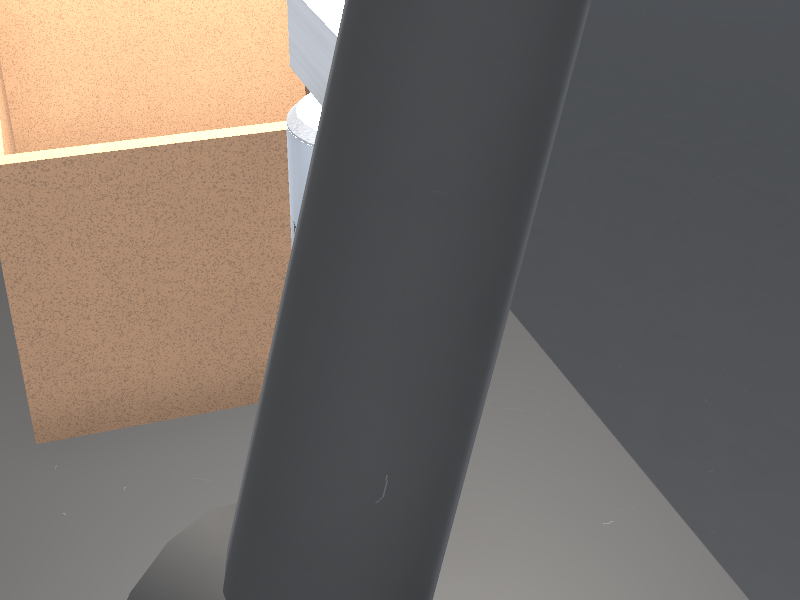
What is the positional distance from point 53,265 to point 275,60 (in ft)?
1.387

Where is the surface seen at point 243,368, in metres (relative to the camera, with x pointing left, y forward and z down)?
(0.089, 0.680, 0.039)

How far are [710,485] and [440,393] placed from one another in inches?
73.85

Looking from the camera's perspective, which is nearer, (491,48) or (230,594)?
(491,48)

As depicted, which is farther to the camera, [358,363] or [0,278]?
[0,278]

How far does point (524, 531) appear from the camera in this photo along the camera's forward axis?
23.92 inches

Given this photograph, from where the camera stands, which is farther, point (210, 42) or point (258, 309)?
point (210, 42)

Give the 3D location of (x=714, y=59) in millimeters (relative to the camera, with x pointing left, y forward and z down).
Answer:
(-997, 3782, -762)

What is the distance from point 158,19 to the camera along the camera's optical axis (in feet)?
3.074

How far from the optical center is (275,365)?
0.294 meters

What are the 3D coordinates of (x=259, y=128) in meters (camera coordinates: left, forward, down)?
(0.072, 0.613, -0.088)

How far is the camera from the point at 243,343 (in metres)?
0.671

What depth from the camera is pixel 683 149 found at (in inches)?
126.44

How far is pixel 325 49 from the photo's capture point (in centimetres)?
45.9

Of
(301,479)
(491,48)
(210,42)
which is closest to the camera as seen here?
(491,48)

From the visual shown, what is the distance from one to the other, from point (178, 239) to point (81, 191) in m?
0.057

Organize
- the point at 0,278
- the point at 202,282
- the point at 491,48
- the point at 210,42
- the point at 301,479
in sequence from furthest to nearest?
the point at 210,42, the point at 0,278, the point at 202,282, the point at 301,479, the point at 491,48

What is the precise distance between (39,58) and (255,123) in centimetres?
18.2

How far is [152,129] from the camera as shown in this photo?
38.68 inches

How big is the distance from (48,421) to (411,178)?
1.466 ft

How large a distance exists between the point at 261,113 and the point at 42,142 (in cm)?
17.9

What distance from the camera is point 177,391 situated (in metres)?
0.674

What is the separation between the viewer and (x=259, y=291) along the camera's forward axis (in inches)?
25.87
